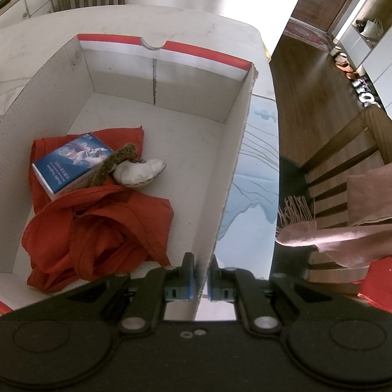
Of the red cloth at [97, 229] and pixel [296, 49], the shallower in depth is the red cloth at [97, 229].
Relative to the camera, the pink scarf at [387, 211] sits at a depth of 33.1 cm.
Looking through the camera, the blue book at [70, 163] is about 18.9 cm away.
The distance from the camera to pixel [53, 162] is 18.5 cm.
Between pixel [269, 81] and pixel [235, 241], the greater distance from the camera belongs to pixel [269, 81].
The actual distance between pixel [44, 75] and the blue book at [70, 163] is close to 10.8 cm.
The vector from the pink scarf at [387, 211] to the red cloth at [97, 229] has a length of 49.6 cm.
